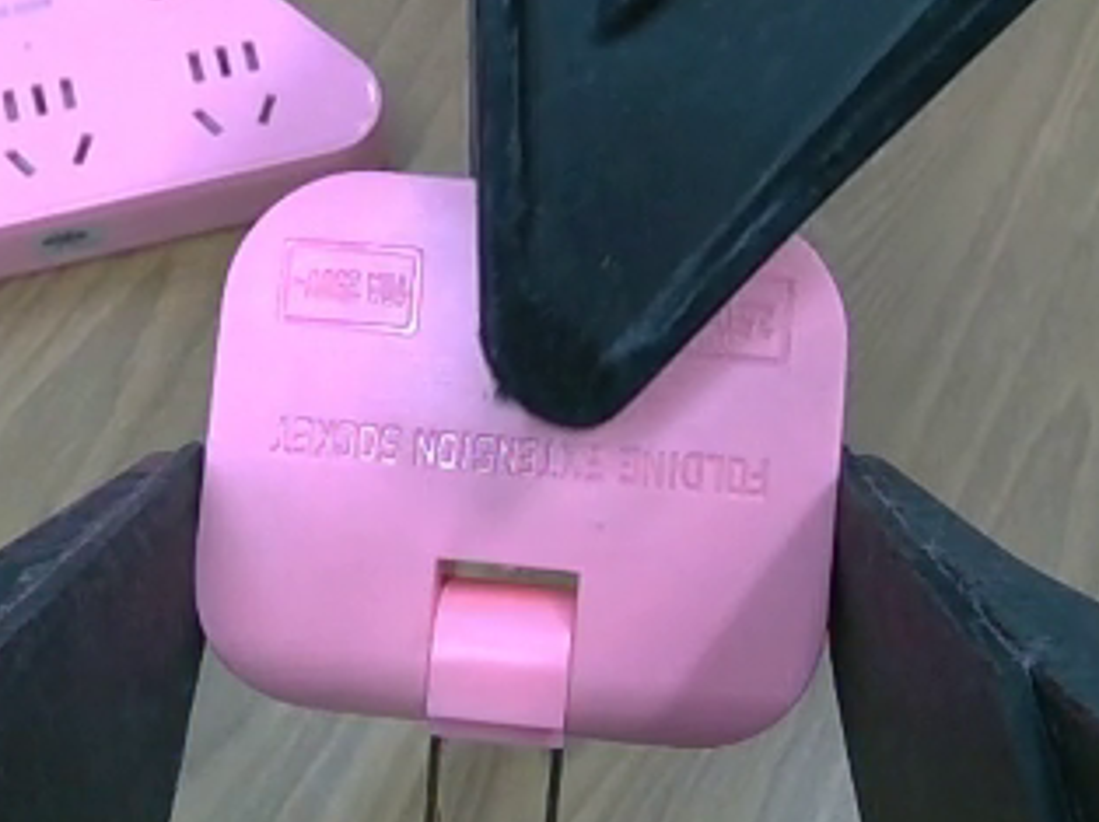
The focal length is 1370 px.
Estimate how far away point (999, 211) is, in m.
0.355
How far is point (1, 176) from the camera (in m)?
0.300
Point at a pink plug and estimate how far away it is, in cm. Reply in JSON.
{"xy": [460, 564], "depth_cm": 13.8}
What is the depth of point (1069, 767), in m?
0.076
